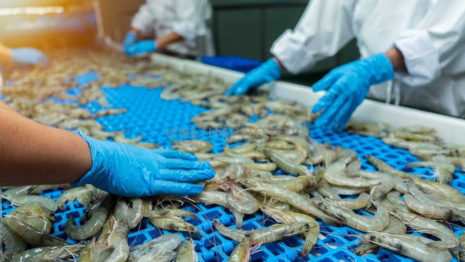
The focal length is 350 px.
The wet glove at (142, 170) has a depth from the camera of 59 centimetres.
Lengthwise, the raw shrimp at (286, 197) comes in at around 17 centimetres.
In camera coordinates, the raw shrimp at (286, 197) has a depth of 56 centimetres.
